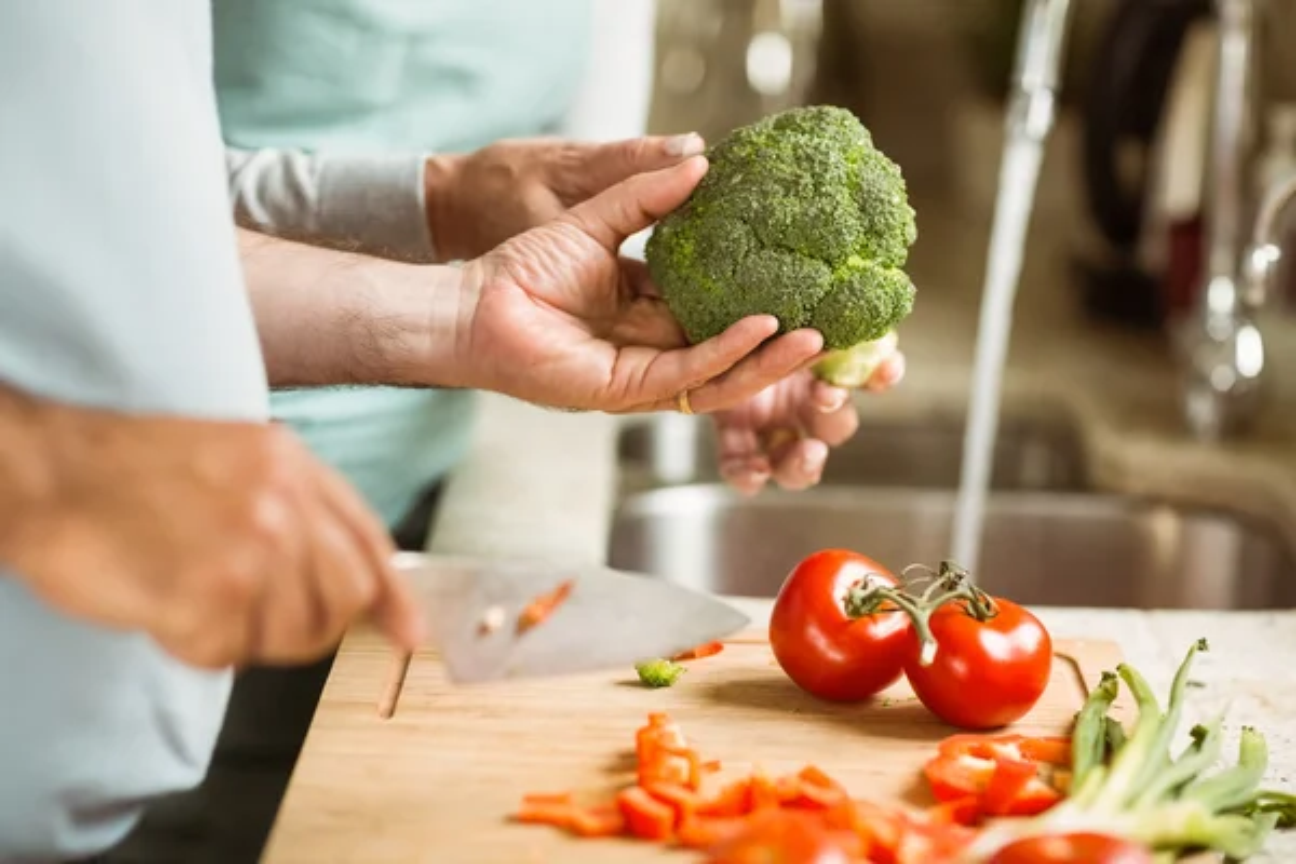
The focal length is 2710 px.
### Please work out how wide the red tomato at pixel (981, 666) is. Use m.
0.07 m

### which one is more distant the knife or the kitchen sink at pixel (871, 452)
the kitchen sink

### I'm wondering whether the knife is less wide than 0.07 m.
yep

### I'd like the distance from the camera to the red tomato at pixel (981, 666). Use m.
1.43 m

